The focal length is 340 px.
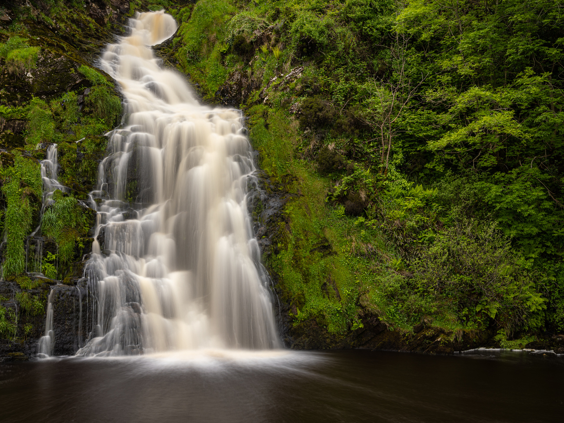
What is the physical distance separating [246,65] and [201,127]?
21.2 ft

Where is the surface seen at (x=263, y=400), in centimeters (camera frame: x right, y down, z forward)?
(-34, 357, 634)

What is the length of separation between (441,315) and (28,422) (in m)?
10.1

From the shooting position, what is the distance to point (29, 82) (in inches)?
556

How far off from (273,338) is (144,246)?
531cm

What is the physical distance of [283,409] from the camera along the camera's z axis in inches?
235

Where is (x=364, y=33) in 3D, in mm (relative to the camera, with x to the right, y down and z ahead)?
(4043, -8764, 16395)

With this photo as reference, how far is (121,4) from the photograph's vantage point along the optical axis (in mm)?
26632

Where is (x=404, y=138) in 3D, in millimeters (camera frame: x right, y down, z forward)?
(5314, -3191, 14459)

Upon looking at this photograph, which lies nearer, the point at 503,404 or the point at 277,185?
the point at 503,404

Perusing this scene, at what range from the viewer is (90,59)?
18964 mm

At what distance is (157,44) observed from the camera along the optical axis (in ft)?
80.2

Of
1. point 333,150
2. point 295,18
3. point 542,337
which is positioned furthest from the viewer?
point 295,18

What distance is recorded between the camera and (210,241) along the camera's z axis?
1180 cm

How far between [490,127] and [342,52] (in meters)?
7.67

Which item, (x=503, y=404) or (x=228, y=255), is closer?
(x=503, y=404)

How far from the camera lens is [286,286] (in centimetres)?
1080

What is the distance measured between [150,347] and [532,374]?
32.2 feet

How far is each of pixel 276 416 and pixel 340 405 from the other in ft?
4.13

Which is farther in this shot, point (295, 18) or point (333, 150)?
point (295, 18)

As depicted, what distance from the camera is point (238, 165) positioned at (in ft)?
45.4

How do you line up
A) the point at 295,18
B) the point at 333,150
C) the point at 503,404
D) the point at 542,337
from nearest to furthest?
the point at 503,404 → the point at 542,337 → the point at 333,150 → the point at 295,18

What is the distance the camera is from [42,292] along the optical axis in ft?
30.0
